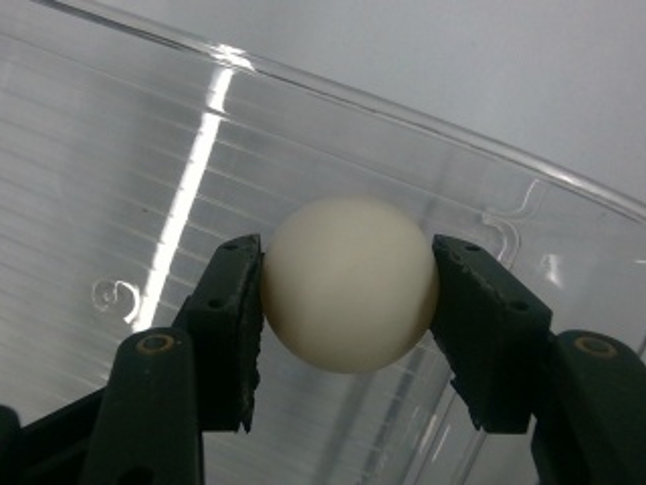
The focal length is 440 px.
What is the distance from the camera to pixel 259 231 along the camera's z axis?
16.1 cm

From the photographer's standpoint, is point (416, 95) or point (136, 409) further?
point (416, 95)

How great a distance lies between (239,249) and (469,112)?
0.10m

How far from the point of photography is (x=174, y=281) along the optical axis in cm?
16.5

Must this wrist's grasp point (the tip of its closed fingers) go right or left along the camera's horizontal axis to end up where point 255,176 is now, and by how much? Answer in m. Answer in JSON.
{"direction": "left", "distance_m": 0.031}

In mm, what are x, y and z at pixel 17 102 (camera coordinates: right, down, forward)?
(-118, -54, 163)

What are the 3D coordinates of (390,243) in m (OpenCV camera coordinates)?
(0.012, 0.000, 0.082)

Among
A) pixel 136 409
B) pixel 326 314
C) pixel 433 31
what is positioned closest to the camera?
pixel 136 409

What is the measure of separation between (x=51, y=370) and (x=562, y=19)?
23.0cm

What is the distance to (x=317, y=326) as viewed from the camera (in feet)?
0.25

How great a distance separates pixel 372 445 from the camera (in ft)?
0.55

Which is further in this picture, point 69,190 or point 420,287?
point 69,190

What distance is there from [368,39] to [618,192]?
10.0cm

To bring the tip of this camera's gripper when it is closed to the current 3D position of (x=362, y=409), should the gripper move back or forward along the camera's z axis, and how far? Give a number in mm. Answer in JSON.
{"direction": "forward", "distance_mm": 51}

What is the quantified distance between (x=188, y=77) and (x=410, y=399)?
0.471 feet

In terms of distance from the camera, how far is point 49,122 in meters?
0.16

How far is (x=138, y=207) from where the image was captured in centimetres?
16.4

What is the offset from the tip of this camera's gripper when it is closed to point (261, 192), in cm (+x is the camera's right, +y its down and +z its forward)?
(-2.8, -2.6, 4.6)

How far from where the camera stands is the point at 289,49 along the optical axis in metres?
0.15

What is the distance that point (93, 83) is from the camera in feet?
0.53

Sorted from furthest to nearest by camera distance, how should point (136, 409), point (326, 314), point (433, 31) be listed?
point (433, 31), point (326, 314), point (136, 409)

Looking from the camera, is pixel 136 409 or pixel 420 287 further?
pixel 420 287

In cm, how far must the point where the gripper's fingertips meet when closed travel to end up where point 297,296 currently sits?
3.7

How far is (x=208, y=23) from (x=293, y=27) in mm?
31

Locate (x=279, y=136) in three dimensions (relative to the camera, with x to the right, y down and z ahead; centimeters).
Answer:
(-1.6, -3.8, 15.8)

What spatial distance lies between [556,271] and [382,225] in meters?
0.10

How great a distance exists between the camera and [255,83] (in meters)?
0.16
